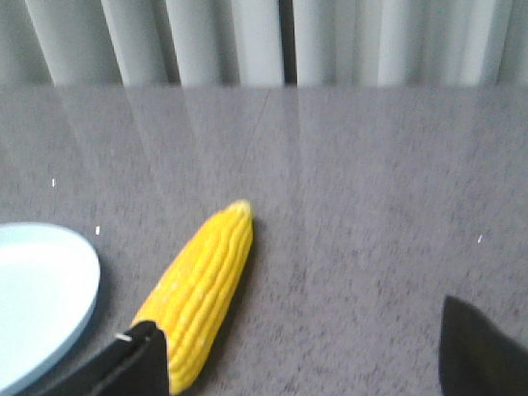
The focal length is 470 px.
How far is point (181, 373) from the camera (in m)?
0.278
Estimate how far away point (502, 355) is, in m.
0.089
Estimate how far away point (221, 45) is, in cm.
68.7
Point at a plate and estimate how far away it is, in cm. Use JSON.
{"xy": [45, 270], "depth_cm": 38.6}
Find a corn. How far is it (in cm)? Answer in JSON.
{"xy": [187, 304], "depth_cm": 29.7}
